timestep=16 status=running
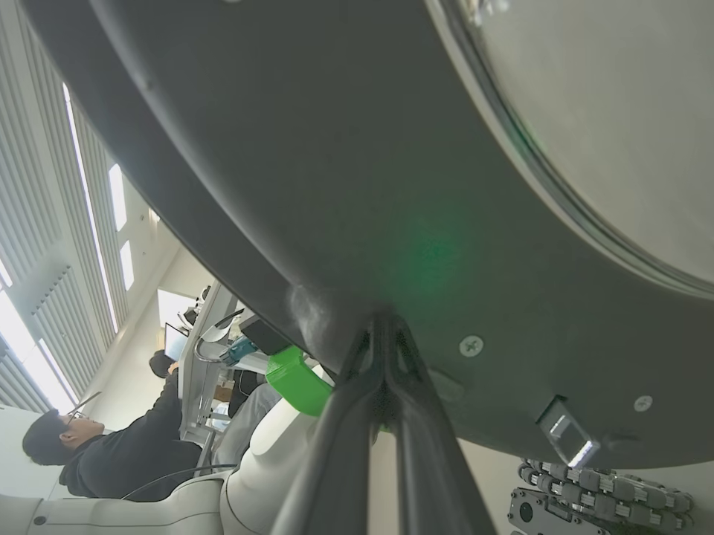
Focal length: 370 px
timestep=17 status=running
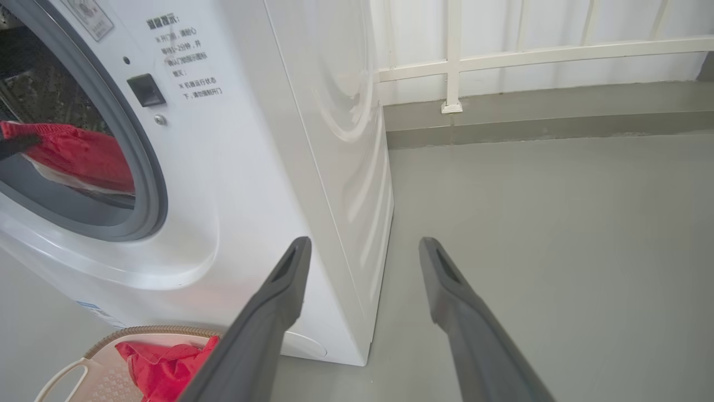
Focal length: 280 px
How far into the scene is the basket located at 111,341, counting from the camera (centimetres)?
42.6 cm
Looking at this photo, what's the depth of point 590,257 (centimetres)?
51.1 cm
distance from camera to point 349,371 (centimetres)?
44.4 cm
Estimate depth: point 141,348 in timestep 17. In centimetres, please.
42.5 cm
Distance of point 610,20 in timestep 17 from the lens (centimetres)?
75.3 cm
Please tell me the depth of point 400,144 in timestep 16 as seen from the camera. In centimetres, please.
10.4 cm
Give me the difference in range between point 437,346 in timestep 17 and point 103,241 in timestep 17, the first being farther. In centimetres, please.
7.7 cm
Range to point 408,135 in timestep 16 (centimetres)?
10.4 cm
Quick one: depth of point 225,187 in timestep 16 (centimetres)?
10.2 cm
